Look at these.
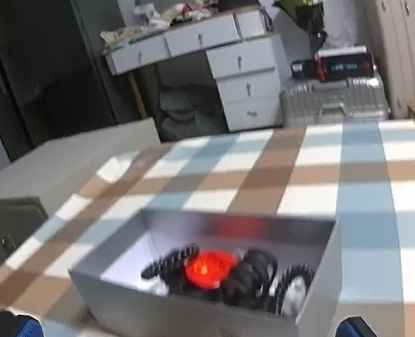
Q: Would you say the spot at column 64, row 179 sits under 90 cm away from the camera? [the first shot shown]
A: Yes
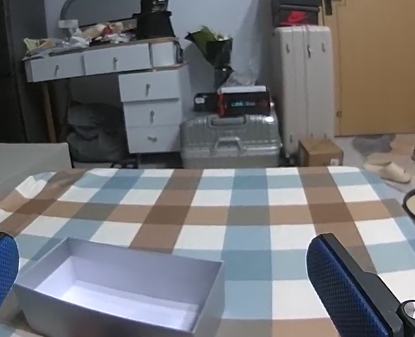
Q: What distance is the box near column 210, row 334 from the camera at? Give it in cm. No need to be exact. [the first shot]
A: 19 cm
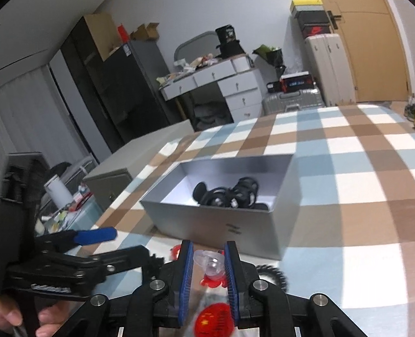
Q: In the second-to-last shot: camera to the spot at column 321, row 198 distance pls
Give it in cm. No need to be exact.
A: 55 cm
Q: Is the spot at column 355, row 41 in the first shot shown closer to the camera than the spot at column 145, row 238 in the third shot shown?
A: No
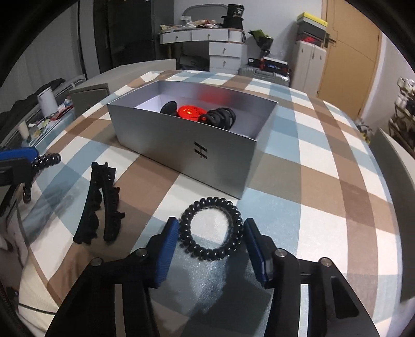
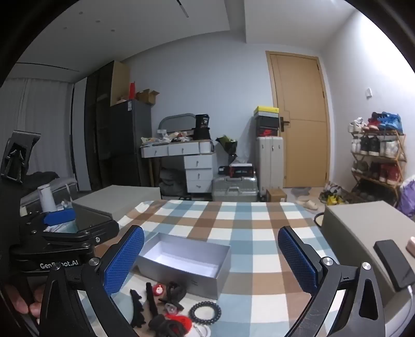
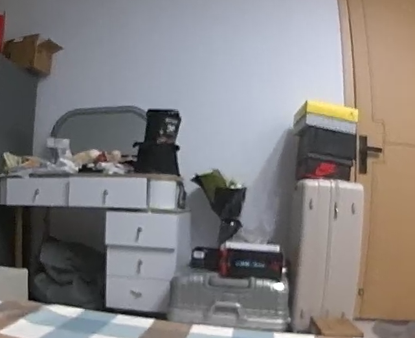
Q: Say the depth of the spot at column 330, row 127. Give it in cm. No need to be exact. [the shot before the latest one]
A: 183 cm
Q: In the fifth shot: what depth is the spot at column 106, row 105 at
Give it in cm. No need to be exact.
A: 194 cm
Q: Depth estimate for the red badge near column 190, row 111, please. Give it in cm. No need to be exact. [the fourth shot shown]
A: 18 cm
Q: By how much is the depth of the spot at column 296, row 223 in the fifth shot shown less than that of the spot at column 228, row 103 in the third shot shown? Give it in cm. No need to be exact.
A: 132 cm
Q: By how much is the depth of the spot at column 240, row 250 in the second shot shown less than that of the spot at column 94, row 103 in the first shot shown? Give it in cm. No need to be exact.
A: 166 cm
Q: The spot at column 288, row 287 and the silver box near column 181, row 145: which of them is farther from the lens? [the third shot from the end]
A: The silver box near column 181, row 145
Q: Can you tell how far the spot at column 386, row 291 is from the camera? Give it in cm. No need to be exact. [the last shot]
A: 207 cm
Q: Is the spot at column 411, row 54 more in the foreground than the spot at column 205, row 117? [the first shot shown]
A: Yes
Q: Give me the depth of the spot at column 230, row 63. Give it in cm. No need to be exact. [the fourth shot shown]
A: 132 cm
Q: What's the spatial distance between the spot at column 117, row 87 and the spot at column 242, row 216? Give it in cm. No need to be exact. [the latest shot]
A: 106 cm
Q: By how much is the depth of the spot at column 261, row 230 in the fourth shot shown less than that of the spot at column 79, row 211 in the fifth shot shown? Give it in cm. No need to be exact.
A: 47 cm
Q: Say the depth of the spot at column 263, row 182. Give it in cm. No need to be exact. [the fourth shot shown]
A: 16 cm
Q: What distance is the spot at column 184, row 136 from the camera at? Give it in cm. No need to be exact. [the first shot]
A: 209 cm
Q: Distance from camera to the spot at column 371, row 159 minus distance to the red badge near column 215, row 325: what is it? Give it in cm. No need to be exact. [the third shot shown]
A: 11 cm
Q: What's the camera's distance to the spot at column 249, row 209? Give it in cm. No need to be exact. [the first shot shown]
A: 40 cm
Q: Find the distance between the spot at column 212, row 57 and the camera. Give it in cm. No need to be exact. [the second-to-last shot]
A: 191 cm
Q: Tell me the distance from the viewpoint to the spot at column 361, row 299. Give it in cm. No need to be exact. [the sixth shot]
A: 208 cm
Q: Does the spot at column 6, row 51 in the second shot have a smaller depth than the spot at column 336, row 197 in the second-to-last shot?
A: No
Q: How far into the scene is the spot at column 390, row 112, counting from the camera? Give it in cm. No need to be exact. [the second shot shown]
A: 218 cm
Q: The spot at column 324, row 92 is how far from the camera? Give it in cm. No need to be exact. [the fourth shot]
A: 146 cm
